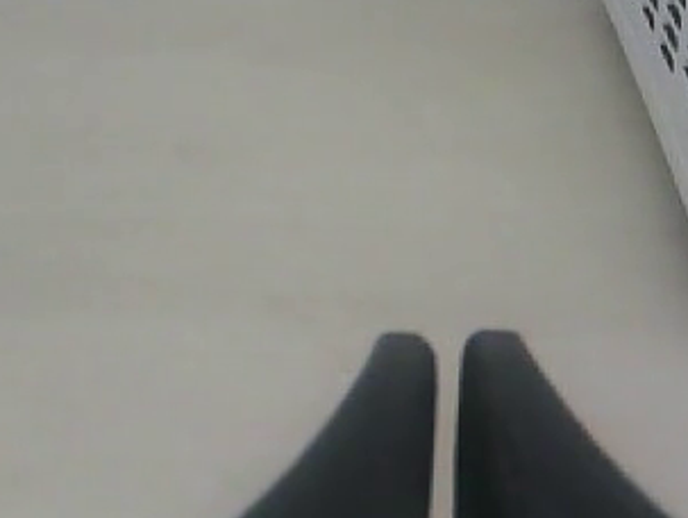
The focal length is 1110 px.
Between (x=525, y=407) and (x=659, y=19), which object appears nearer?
(x=525, y=407)

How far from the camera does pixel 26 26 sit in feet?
2.02

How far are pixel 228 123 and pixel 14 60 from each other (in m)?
0.13

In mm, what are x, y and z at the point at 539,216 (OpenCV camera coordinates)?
(81, -17, 459)

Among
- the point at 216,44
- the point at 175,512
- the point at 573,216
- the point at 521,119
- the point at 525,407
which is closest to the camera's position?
the point at 525,407

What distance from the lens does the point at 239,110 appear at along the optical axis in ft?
1.77

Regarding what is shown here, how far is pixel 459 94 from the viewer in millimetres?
545

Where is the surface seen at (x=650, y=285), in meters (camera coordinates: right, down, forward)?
(0.117, 0.010, 0.421)

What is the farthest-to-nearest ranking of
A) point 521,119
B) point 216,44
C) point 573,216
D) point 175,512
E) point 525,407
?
point 216,44, point 521,119, point 573,216, point 175,512, point 525,407

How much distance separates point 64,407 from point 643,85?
0.28 meters

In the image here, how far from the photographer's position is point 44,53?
0.59 m

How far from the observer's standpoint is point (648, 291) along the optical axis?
41.7 centimetres

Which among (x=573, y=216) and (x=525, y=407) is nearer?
(x=525, y=407)

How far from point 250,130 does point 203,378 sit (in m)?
0.16

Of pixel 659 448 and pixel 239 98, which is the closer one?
pixel 659 448

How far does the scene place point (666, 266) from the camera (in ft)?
1.41

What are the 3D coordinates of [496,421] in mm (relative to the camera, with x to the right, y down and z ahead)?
(13, 14, 94)

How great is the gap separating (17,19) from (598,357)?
0.39 metres

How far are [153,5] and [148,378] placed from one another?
305 mm

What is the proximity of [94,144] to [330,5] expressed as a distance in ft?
0.59

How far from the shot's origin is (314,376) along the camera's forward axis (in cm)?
39.0

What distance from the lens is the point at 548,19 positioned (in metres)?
0.61

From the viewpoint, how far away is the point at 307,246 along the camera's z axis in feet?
1.47
